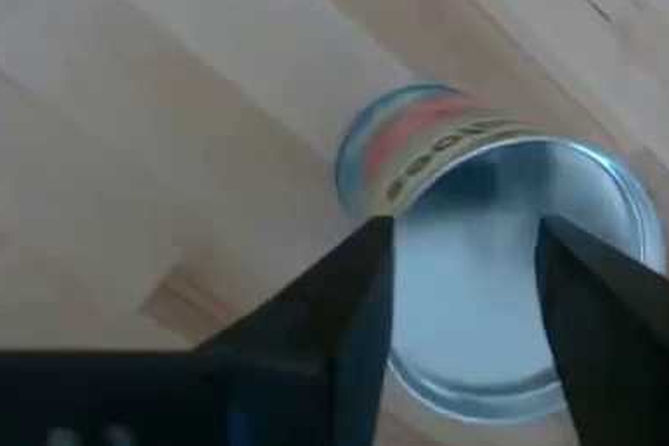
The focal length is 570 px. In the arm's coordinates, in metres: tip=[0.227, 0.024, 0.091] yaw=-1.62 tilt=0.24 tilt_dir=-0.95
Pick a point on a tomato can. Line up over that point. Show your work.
Tomato can: pixel (503, 262)
Going straight down, the gripper lands at: (447, 216)
Gap right in the picture ≈ 0.014 m
Gap up in the picture ≈ -0.012 m
Picture right, in the arm's axes = (cos(yaw), sin(yaw)) = (cos(-1.62), sin(-1.62)) = (-0.049, -0.999)
Picture up, in the arm's axes = (-sin(yaw), cos(yaw)) = (0.999, -0.049)
Move = gap right * picture right + gap up * picture up = 0.014 * (-0.049, -0.999) + (-0.012) * (0.999, -0.049) = (-0.013, -0.013) m
New position = tip + move = (0.227, 0.024) + (-0.013, -0.013) = (0.214, 0.011) m
Distance to move = sqrt((-0.013)^2 + (-0.013)^2) = 0.018 m
Already lined up (within 0.02 m)? 0.018 < 0.02, so yes
